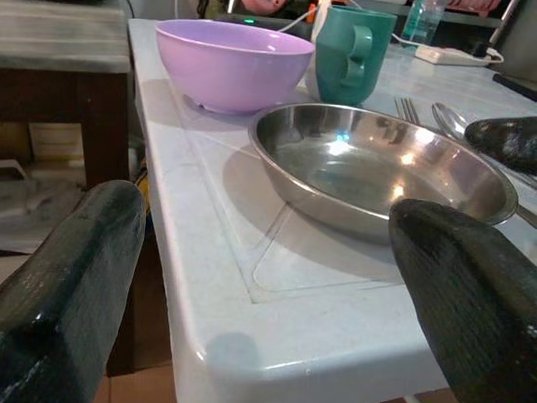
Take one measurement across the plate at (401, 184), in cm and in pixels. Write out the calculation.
Actual span: about 13.9 cm
Opposite edges: (251, 140), (509, 217)
Span in pixels = sqrt((509 - 251)^2 + (217 - 140)^2) = 269 px
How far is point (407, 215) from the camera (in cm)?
9.2
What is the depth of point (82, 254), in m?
0.07
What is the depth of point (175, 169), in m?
0.25
